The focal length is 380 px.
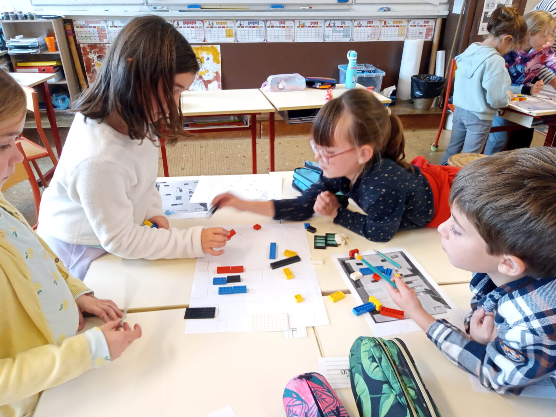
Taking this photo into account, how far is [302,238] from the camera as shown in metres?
1.12

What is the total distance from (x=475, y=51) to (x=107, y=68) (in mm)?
2444

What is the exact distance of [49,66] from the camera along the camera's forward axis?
3361 mm

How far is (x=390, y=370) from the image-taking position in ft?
2.05

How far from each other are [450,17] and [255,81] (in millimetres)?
2062

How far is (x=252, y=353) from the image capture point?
746 mm

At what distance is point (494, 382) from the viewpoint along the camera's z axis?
661mm

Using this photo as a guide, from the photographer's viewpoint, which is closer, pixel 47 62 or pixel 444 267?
pixel 444 267

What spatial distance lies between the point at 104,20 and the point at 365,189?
3401 mm

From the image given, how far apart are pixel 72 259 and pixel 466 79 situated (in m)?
2.63

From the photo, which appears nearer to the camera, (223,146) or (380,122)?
(380,122)

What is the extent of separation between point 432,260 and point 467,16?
3.48 m

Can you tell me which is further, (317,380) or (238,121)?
(238,121)

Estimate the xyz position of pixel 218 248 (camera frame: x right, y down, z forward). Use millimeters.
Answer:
(-164, 110, 1039)

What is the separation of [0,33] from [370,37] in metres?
3.46

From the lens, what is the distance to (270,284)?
0.93 m

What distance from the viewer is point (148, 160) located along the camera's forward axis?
3.60 ft

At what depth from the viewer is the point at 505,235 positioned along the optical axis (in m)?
0.62

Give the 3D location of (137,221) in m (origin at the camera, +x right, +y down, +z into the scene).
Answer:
(-0.42, 0.04, 1.12)

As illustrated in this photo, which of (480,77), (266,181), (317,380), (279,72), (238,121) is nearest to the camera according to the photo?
(317,380)

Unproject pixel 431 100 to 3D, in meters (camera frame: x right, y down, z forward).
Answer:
(1.58, -1.12, 3.89)

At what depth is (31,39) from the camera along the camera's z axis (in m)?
3.23

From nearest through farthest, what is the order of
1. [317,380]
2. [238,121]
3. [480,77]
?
[317,380] → [480,77] → [238,121]
